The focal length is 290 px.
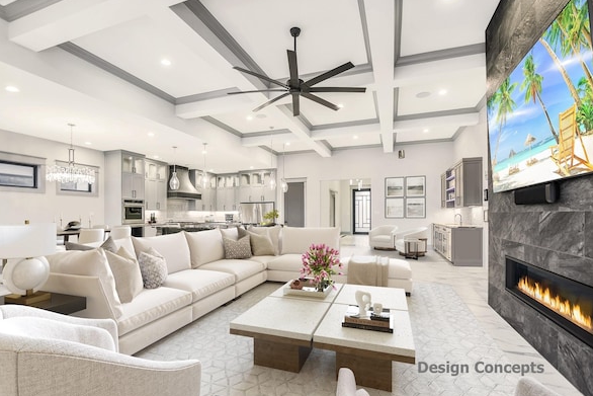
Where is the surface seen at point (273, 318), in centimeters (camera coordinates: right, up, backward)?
(-17, -89, -214)

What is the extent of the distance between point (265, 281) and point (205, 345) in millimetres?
1971

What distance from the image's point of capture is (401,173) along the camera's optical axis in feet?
29.0

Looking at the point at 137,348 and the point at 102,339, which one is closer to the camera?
the point at 102,339

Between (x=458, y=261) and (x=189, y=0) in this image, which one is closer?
(x=189, y=0)

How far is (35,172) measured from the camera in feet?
20.4

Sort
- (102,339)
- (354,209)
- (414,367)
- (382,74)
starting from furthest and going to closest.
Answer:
(354,209), (382,74), (414,367), (102,339)

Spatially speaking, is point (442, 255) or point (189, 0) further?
point (442, 255)

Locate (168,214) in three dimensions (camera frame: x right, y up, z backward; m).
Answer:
(-4.17, -0.53, -9.44)

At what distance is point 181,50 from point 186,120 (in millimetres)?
2177

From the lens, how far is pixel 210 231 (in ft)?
14.1

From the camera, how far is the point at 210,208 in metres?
10.6

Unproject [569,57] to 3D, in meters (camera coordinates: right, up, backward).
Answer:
(1.64, 0.84, -1.82)

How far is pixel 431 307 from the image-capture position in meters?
3.34

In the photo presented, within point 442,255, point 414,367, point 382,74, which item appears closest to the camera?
point 414,367

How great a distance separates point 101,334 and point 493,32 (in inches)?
165

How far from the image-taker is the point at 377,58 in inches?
134

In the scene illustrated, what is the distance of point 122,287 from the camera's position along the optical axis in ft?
7.58

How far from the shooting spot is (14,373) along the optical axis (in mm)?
753

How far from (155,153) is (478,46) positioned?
23.8 feet

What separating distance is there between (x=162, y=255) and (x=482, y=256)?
5602 millimetres

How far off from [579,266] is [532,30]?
72.5 inches

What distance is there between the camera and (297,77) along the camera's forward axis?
3249 millimetres
